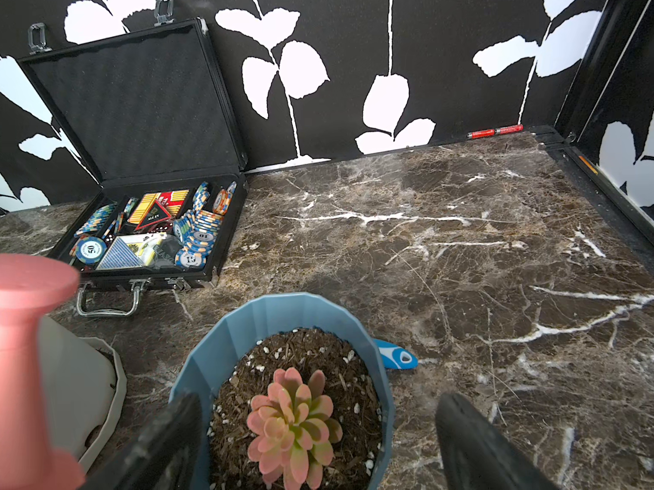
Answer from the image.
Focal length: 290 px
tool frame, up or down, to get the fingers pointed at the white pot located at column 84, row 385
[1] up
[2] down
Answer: 2
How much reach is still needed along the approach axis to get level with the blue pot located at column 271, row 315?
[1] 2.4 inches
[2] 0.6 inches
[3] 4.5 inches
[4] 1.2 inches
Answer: 3
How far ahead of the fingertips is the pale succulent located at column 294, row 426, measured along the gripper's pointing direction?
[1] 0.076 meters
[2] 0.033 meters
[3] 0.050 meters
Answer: 3
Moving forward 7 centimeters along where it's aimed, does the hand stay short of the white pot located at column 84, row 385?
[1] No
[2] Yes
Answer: 2
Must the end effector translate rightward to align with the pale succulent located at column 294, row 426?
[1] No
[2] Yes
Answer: 1
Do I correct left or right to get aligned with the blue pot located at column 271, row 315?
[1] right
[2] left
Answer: 2
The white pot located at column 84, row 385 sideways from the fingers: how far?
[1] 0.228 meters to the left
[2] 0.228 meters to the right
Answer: 1
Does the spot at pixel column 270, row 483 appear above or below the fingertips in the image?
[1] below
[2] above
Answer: 1
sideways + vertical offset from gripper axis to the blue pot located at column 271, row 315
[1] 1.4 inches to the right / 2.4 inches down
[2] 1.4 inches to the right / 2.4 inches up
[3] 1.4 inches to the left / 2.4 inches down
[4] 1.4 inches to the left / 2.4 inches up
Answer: 3
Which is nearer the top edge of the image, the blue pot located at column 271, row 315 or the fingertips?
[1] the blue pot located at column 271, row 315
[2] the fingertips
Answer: 1
